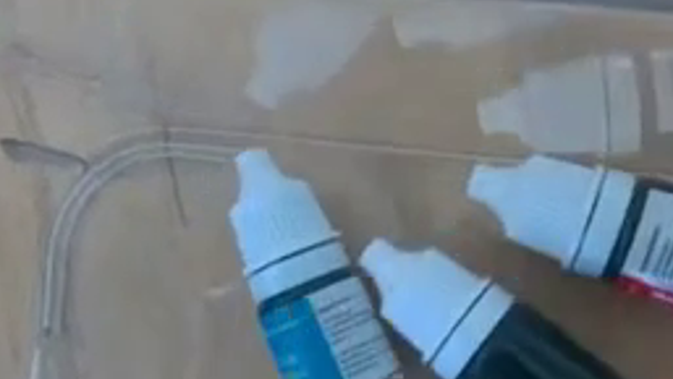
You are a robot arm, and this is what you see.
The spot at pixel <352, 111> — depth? 15.6 cm
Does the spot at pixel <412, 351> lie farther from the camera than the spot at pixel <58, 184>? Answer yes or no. no
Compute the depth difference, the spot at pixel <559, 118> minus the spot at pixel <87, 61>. -2.6 cm
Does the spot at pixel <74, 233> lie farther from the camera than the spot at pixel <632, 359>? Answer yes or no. yes
